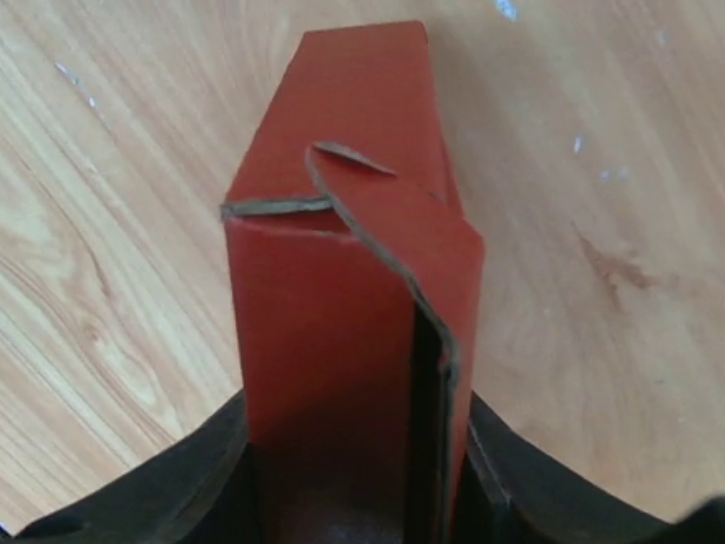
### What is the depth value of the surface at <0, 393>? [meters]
0.206m

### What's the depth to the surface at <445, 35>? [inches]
6.6in

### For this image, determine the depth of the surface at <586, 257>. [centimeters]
18.7cm

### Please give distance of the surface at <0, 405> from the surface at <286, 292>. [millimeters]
162mm

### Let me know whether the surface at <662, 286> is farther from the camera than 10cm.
yes

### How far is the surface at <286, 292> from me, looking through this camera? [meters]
0.084m

